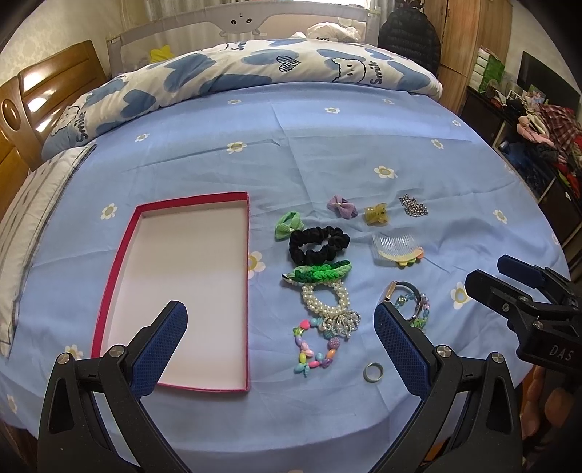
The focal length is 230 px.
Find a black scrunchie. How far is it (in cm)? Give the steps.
Location: (338, 240)
Opposite edges: (289, 247), (348, 243)
Apparent size = √((348 − 289)² + (247 − 243)²) = 59 px
Real size ≈ 8.1 cm
Distance = focal length × real size ÷ apparent size = 230 × 8.1 ÷ 59 = 31.6 cm
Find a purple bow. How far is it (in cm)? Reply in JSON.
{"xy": [348, 211], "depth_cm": 33.9}
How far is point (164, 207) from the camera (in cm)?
35.8
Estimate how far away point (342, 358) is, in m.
0.22
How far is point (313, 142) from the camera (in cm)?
47.7
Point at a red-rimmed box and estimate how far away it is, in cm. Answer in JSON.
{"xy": [184, 250], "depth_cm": 31.7}
